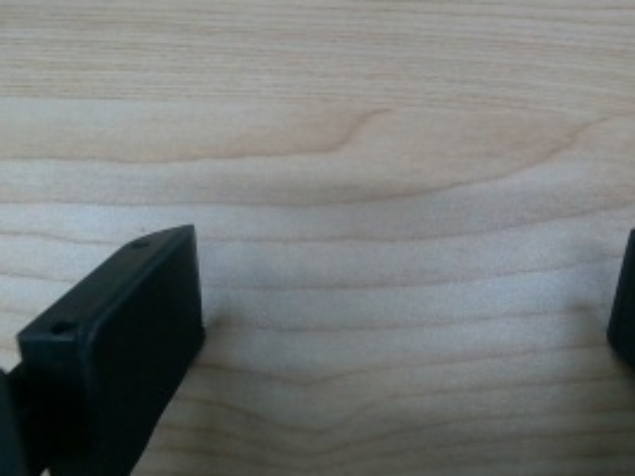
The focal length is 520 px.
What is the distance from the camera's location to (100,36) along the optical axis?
0.15 metres

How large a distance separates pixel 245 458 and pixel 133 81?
0.10m

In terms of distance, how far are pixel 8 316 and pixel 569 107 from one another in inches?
5.43

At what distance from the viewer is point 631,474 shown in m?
0.09

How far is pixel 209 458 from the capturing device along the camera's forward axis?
97 millimetres

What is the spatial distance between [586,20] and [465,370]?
10.7 cm

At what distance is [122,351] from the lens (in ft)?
0.22

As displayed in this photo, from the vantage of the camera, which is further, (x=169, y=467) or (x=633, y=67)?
(x=633, y=67)

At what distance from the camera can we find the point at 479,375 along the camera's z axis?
0.10 metres

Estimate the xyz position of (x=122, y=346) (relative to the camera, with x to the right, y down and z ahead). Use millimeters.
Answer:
(-25, 14, 68)

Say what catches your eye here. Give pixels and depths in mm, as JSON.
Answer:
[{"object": "tabletop", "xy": [387, 105], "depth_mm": 129}]

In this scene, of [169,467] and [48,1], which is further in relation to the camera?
[48,1]

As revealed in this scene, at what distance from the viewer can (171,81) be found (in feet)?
0.45

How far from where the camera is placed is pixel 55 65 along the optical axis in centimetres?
14.2

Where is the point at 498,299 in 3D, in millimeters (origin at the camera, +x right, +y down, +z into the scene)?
(38, 13, 106)

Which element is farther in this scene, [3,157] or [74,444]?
[3,157]

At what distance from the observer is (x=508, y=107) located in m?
0.13
